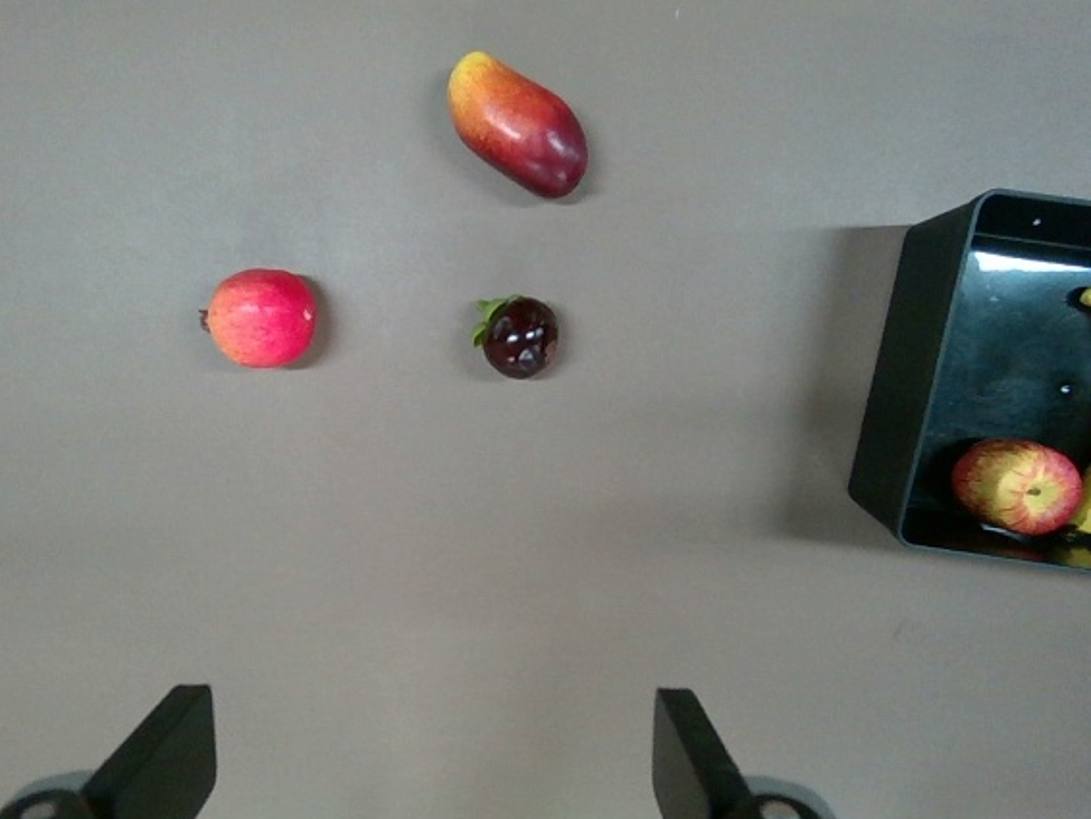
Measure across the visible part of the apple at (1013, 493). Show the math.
True size ≈ 6.8 cm
Opposite edges: (1000, 528), (1033, 441)
Size in pixels = √((1033 − 1000)² + (528 − 441)²) = 93 px
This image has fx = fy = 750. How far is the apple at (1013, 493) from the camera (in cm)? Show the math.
Depth = focal length × true size ÷ size in pixels = 750 × 6.8 ÷ 93 = 54.8 cm
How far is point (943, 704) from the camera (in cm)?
63.9
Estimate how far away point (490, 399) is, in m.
0.611
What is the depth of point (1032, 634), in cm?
62.6
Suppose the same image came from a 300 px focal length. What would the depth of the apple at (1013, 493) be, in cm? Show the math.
Depth = focal length × true size ÷ size in pixels = 300 × 6.8 ÷ 93 = 21.9 cm
